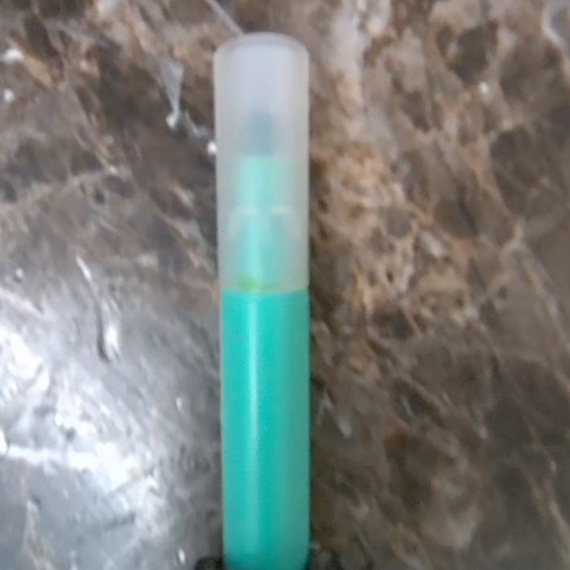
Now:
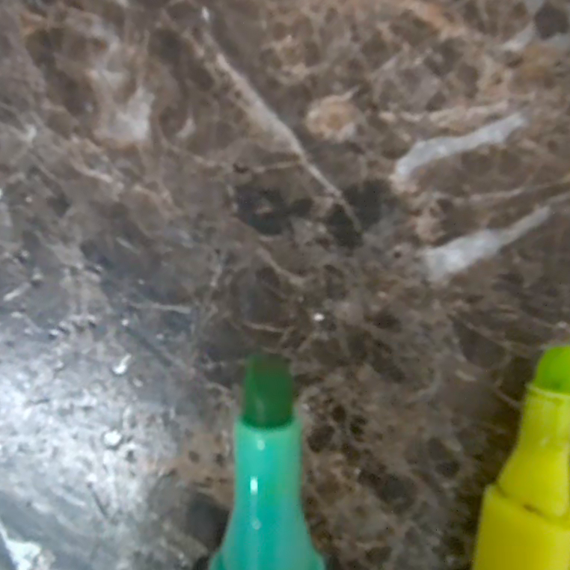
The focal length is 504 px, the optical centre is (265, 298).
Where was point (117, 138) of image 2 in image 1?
[439, 539]
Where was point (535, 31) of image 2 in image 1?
out of view
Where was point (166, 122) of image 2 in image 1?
[487, 540]
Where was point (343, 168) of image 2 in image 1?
out of view
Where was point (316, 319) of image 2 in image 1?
out of view
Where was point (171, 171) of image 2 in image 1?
out of view
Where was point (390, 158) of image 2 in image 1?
out of view
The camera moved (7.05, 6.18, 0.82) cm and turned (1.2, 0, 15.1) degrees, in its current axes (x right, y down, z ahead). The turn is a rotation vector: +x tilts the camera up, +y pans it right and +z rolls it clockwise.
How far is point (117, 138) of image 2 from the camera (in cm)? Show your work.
Same point in image 1: (439, 539)
Lens distortion: small, but non-square pixels can throw off triangulation
Depth ~ 8.9 cm
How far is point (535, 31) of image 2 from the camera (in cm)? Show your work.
Same point in image 1: out of view, so can't triangulate
Depth ~ 8.5 cm
